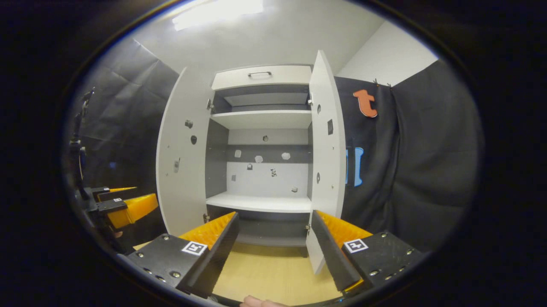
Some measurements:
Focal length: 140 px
Query: Range to the spot at pixel (266,152)? Use cm. Answer in a sentence.
Result: I'd estimate 82.9 centimetres.
Query: Pick the farther one: the spot at pixel (269,230) or the spot at pixel (251,106). Tell me briefly.
Result: the spot at pixel (251,106)
Query: depth check: the spot at pixel (286,60) beyond the spot at pixel (331,228)?
Result: yes
Query: Relative to the camera, is the spot at pixel (374,236) farther off than the spot at pixel (306,251)?
Result: no
Query: What is the direct line distance between the spot at pixel (251,106) and the spot at pixel (306,251)? Use cm. Tell me briefly.
Result: Roughly 101.1 centimetres in a straight line.
Query: Using depth, how far is the spot at pixel (331,228) from the spot at pixel (374,236)? Use cm. Tell me briefly.
Result: Just about 5.0 centimetres.
